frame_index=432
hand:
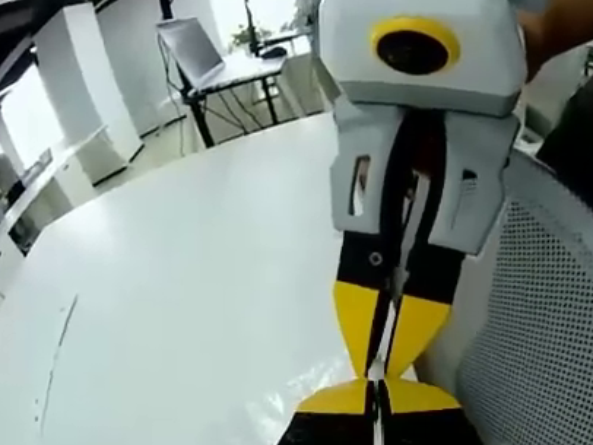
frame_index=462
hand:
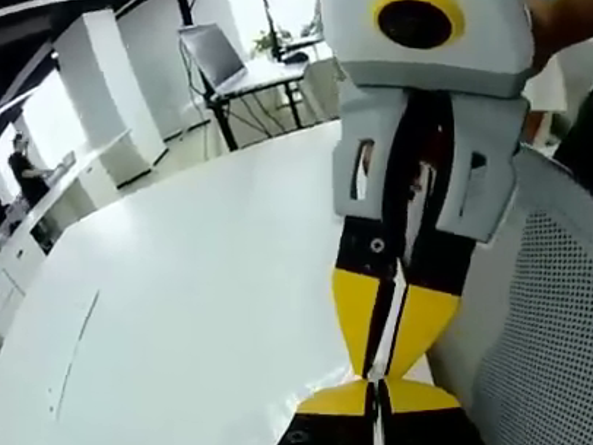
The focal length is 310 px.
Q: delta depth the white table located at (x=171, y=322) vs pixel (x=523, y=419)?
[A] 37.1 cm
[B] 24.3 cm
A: [B] 24.3 cm
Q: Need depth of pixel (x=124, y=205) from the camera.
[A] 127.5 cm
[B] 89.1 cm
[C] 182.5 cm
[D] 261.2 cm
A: [B] 89.1 cm
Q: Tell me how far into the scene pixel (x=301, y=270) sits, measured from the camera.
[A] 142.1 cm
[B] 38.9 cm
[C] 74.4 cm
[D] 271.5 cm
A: [B] 38.9 cm
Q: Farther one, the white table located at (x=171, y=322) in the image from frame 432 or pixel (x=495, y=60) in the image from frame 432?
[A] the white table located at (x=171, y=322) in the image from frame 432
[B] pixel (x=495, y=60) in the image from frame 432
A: [A] the white table located at (x=171, y=322) in the image from frame 432
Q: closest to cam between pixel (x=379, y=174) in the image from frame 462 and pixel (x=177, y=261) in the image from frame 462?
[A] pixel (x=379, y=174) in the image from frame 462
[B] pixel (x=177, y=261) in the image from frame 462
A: [A] pixel (x=379, y=174) in the image from frame 462
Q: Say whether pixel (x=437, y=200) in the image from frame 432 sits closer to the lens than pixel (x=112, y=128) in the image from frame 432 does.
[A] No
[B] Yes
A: [B] Yes
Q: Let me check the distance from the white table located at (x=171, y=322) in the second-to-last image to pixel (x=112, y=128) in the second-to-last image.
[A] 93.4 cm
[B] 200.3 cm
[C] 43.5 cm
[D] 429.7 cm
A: [D] 429.7 cm
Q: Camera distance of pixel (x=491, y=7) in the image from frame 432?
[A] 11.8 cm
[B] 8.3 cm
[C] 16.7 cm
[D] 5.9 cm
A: [D] 5.9 cm
